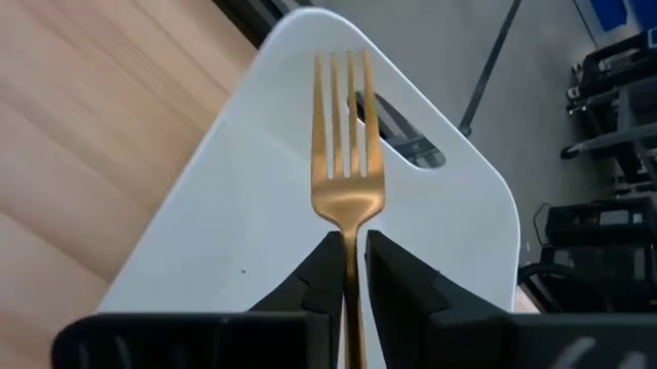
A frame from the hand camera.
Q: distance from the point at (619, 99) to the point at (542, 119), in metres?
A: Looks like 0.72 metres.
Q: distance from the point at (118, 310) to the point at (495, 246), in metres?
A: Looks like 0.16 metres.
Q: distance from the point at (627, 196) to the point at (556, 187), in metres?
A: Looks like 1.09 metres.
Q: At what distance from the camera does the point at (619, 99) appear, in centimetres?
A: I'd say 263 centimetres.
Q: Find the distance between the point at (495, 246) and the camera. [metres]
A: Looks like 0.15 metres.
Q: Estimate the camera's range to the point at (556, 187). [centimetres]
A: 244 centimetres from the camera.
